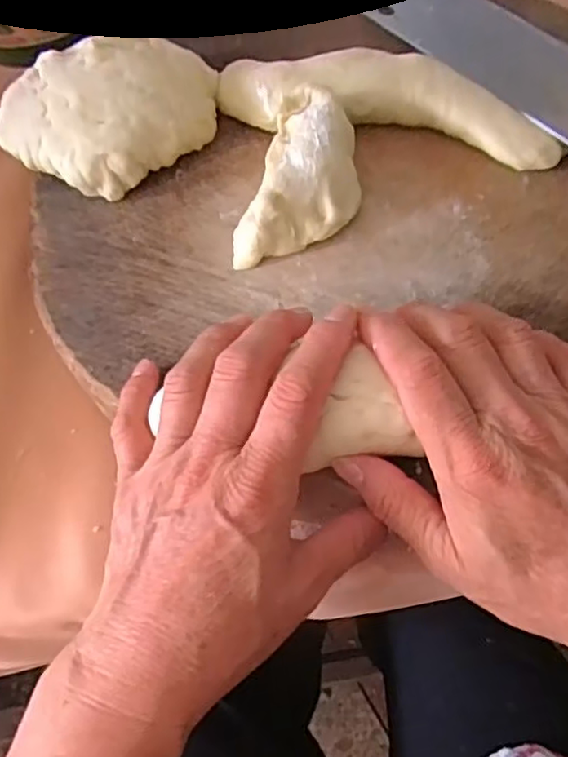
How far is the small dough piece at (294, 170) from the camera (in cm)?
32.0
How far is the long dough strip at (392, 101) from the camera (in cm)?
35.4
